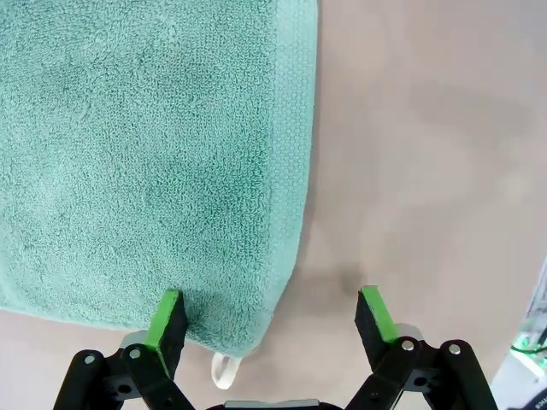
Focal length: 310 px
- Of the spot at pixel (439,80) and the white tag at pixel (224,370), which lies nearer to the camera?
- The spot at pixel (439,80) is in front.
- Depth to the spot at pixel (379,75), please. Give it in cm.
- It's roughly 12.4 centimeters from the lens.
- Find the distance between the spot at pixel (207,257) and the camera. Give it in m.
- 0.139 meters.
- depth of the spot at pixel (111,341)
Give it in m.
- 0.151 meters.
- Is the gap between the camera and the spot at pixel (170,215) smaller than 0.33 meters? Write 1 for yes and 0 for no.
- 1
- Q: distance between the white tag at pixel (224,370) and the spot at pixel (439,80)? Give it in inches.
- The distance is about 7.6 inches.
